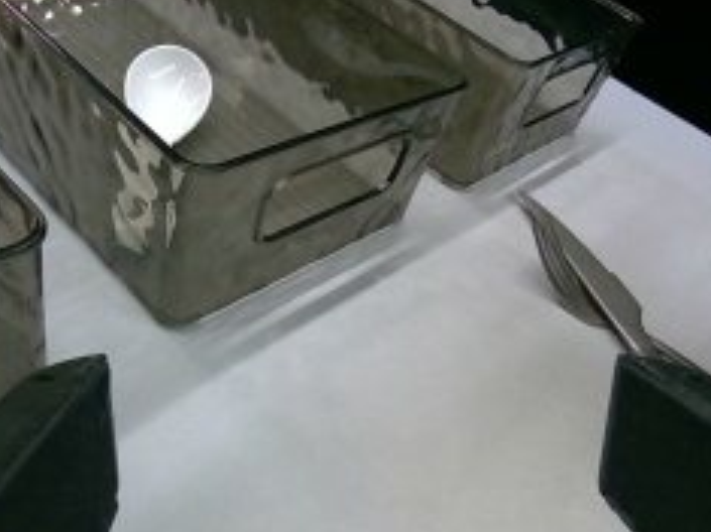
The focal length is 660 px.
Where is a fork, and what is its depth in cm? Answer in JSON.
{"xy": [579, 303], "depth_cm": 32.4}
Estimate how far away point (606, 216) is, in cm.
38.8
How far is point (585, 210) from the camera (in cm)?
38.8
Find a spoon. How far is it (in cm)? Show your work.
Position in the image: (167, 77)
Opposite edges: (136, 56), (201, 120)
Apparent size = sqrt((201 - 136)^2 + (120 - 56)^2) = 91 px
Physical size ≈ 4.7 cm
Distance from the camera = focal length * physical size / apparent size = 660 * 4.7 / 91 = 34.1 cm
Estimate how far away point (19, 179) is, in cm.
28.4
